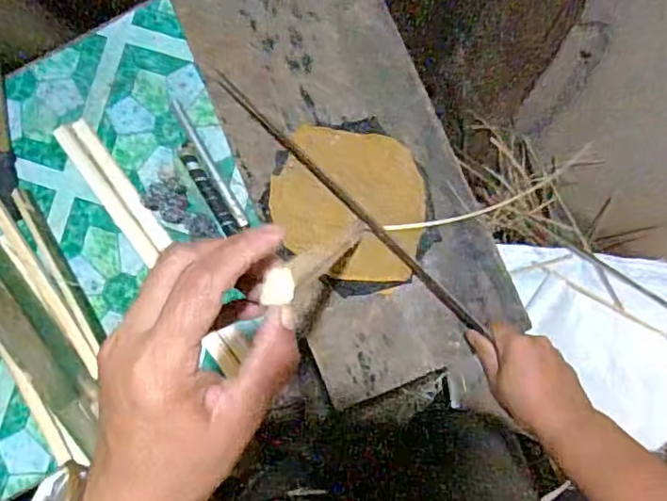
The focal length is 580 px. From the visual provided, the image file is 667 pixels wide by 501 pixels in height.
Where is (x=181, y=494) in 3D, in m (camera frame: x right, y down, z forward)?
(-0.064, 0.103, 0.244)

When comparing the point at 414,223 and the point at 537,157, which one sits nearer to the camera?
the point at 414,223

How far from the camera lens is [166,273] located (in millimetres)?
242

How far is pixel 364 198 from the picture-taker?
0.587 m

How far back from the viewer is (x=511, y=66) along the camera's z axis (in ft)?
2.172

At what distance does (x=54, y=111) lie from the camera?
0.644 metres

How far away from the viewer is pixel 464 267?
582mm

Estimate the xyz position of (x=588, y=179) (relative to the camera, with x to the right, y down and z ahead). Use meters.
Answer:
(0.358, -0.100, 0.813)

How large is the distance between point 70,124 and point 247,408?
1.636 ft

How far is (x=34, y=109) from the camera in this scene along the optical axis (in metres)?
0.646

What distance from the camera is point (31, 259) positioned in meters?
0.607

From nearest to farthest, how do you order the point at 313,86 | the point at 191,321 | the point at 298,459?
the point at 191,321 → the point at 298,459 → the point at 313,86

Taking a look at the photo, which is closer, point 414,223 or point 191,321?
point 191,321

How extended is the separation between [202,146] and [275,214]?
123 millimetres

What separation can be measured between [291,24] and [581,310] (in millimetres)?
582

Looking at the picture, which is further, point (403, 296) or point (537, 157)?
point (537, 157)

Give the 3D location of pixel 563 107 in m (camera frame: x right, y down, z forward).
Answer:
(0.291, -0.180, 0.729)

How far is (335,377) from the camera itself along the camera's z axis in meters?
0.570

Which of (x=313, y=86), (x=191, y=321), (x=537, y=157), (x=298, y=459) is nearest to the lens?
(x=191, y=321)

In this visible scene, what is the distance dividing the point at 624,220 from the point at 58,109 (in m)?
0.749

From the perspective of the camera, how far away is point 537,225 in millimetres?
879

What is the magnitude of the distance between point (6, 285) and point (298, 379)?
12.35 inches

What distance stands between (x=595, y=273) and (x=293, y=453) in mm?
545
